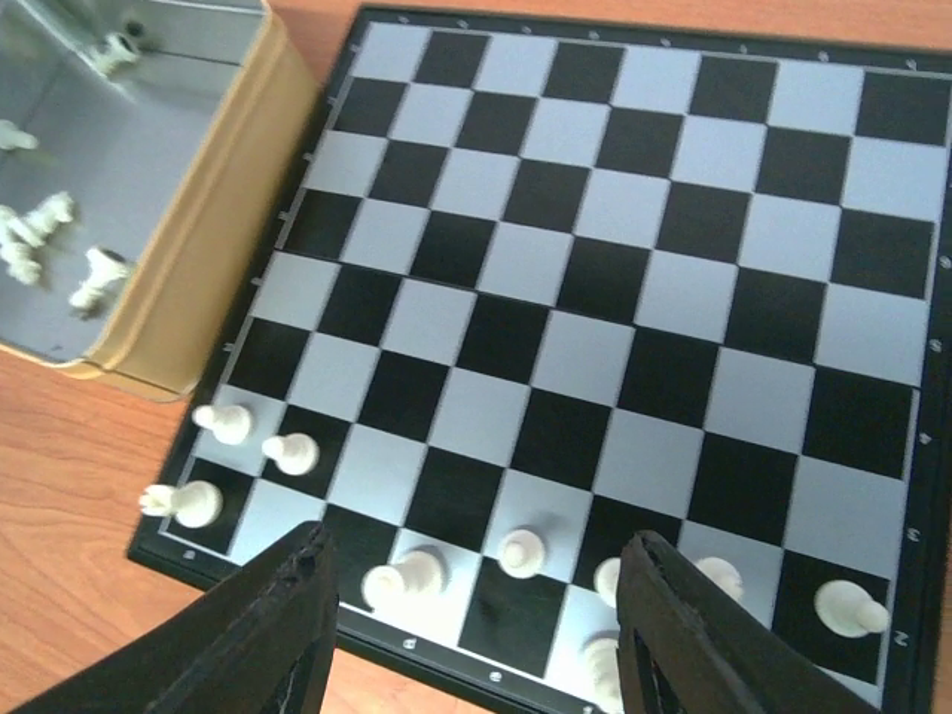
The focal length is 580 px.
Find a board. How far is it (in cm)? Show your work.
Pixel: (597, 298)
Opposite edges: (222, 339), (941, 400)
Size in the image = sqrt((941 - 222)^2 + (400 - 339)^2) = 722 px
Actual size: about 27.3 cm
Distance = focal length * actual size / size in the image = 580 * 27.3 / 722 = 21.9 cm
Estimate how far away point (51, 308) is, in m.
0.292
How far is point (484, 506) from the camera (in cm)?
21.0
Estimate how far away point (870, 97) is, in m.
0.228
